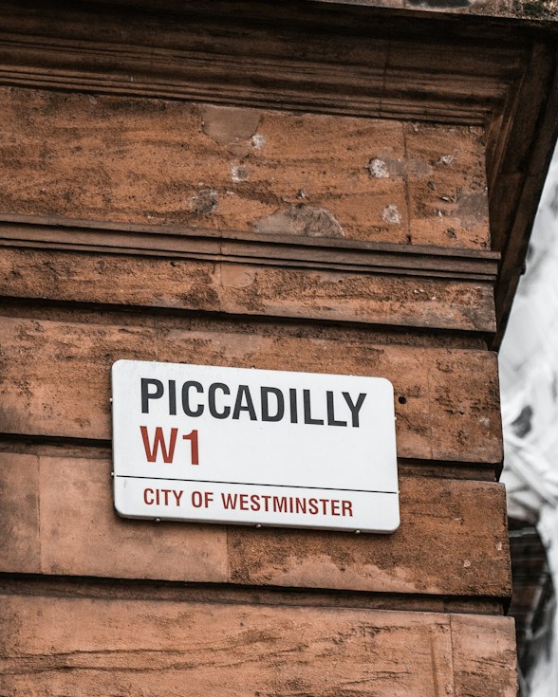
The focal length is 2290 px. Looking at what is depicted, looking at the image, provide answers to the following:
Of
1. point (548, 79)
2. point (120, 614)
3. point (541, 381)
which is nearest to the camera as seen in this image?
point (120, 614)

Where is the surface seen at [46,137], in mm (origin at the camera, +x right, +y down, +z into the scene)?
(-879, -795, 8653)

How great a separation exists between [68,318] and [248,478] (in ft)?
2.92

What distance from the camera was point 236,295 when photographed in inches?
336

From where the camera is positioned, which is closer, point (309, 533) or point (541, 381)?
point (309, 533)

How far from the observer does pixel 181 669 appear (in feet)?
25.5

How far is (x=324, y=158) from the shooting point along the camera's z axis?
8.93 meters

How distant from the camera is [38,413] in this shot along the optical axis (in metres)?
8.11

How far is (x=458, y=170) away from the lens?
905 centimetres

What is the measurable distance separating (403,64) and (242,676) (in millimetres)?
2655

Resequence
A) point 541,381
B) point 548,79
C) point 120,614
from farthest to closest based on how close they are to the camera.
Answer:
point 541,381
point 548,79
point 120,614

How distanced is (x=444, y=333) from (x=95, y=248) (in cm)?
136

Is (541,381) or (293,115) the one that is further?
(541,381)

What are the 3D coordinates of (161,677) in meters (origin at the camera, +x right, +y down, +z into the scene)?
(-0.40, 1.12, 7.75)

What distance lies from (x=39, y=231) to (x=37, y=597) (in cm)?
143

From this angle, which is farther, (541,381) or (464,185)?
(541,381)

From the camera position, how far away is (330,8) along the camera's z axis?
29.0ft

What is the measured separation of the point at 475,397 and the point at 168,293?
122 centimetres

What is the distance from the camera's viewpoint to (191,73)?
8.89m

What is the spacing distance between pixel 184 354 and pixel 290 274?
563mm

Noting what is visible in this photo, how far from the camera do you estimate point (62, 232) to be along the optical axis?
8437 millimetres

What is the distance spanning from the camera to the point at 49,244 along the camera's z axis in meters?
8.40

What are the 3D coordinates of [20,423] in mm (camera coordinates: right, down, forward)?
(-915, 265, 8075)
